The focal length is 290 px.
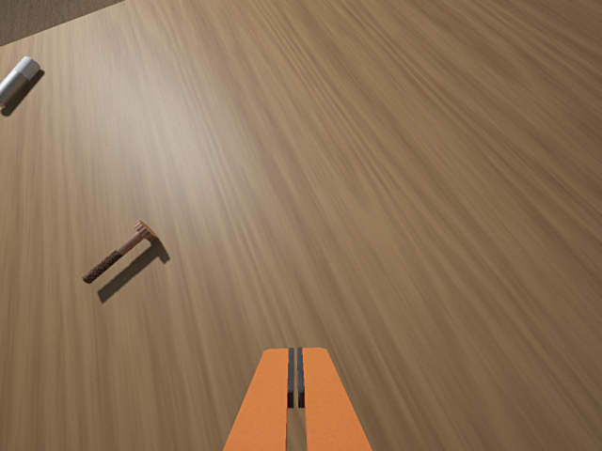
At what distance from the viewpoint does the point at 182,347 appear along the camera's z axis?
12.4cm

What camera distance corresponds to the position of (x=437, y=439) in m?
0.100

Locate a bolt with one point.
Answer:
(120,251)

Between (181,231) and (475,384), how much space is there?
143mm

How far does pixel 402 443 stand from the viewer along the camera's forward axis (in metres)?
0.100

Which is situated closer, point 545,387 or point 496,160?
point 545,387

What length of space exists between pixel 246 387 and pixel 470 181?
0.136m

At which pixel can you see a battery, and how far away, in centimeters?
(17, 80), 21.7 centimeters

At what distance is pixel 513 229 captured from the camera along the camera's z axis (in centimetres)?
12.7

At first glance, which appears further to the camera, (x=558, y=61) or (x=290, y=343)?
(x=558, y=61)

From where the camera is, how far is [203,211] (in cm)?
15.3

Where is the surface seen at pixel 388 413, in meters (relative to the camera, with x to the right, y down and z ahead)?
(0.032, 0.068, 0.104)

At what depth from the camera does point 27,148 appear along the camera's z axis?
0.193 metres

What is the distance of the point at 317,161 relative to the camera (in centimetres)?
15.7

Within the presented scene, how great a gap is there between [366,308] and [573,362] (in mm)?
74

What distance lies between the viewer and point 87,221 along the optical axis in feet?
0.526

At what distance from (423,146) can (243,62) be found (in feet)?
0.448

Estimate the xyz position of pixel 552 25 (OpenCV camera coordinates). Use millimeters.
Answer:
(154, -122, 177)
